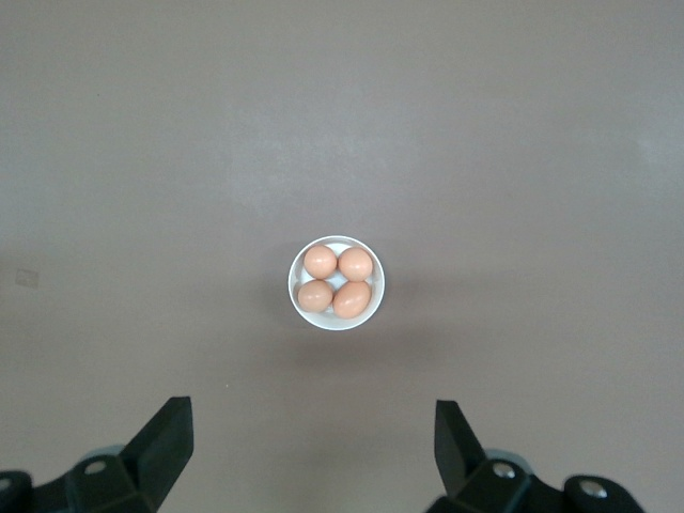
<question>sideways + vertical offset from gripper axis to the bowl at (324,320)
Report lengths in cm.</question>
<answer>The gripper should go 1.2cm left and 6.0cm down.</answer>
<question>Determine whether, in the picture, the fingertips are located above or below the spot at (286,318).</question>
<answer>The fingertips appear below the spot at (286,318) in the picture.</answer>
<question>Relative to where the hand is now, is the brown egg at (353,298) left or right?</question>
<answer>Right!</answer>
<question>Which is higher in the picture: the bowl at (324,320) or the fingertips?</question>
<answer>The bowl at (324,320) is higher in the picture.</answer>
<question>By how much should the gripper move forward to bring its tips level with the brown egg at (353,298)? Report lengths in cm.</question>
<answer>Around 35.0cm forward.</answer>
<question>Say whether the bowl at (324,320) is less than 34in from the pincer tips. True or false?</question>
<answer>True</answer>
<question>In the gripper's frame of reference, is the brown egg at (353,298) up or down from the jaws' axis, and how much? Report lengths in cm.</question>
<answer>Move 3.1cm down.</answer>
